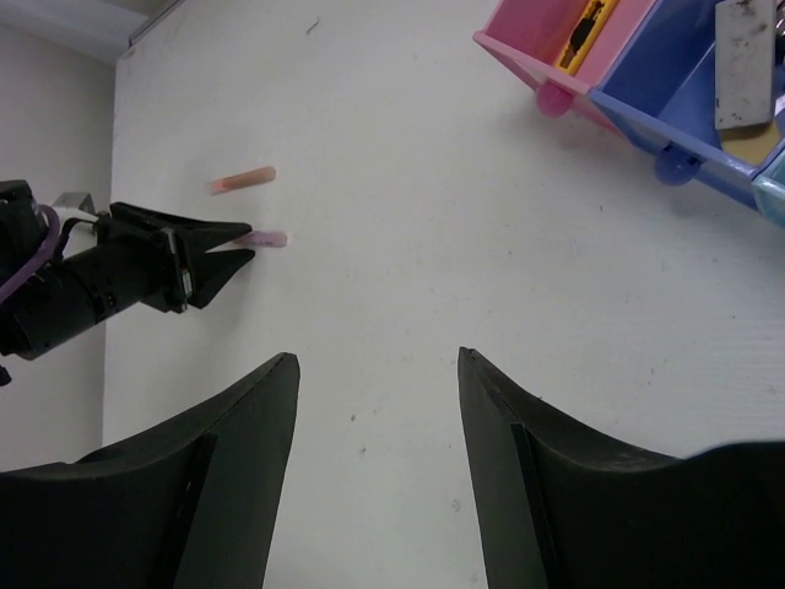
- How far apart are the fingertips and the pink box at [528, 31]?
- about 21.5 centimetres
